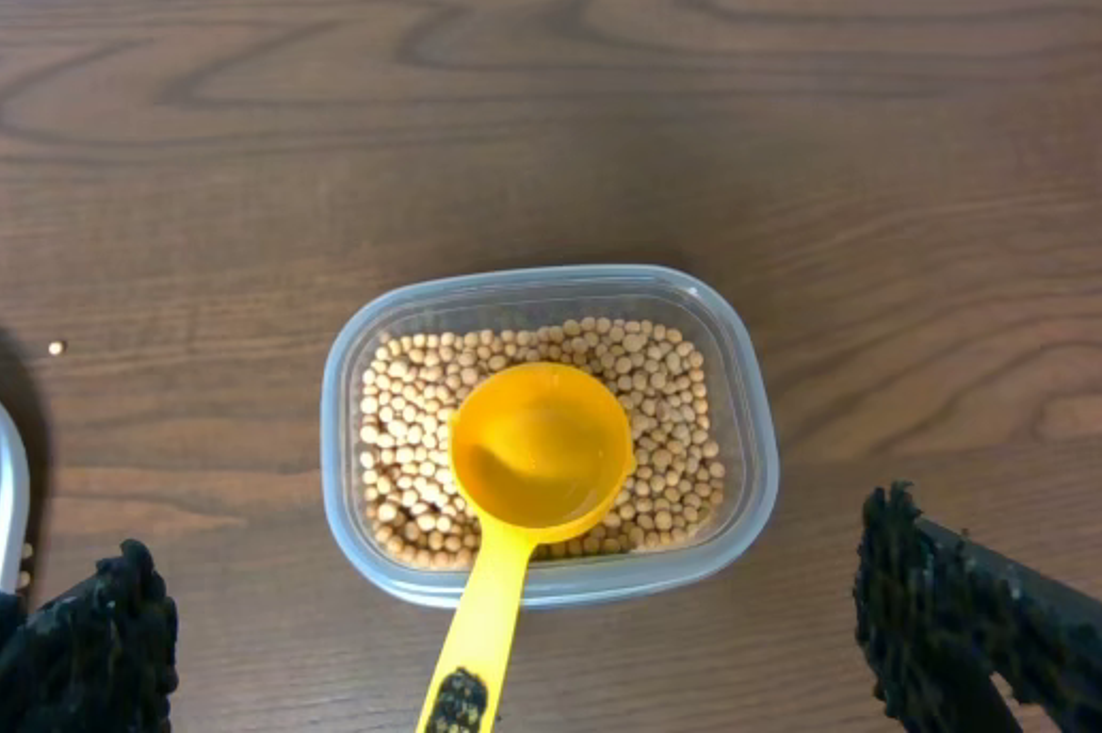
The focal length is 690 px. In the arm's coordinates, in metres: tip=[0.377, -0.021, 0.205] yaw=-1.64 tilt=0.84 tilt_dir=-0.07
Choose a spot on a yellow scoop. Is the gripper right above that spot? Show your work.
Yellow scoop: pixel (540, 422)
Spot straight below the gripper: (491, 626)
Gap right in the image ≈ 0.018 m
Gap up in the image ≈ 0.071 m
Image right, in the arm's axes = (cos(yaw), sin(yaw)) = (cos(-1.64), sin(-1.64)) = (-0.069, -0.998)
Image up, in the arm's axes = (-sin(yaw), cos(yaw)) = (0.998, -0.069)
Move = gap right × image right + gap up × image up = 0.018 × (-0.069, -0.998) + 0.071 × (0.998, -0.069) = (0.070, -0.023) m
Target = tip + move = (0.377, -0.021) + (0.070, -0.023) = (0.447, -0.044) m
Length of the move = √(0.070² + (-0.023)²) = 0.074 m
Lined up (within 0.02 m)? 0.074 ≥ 0.02, so no
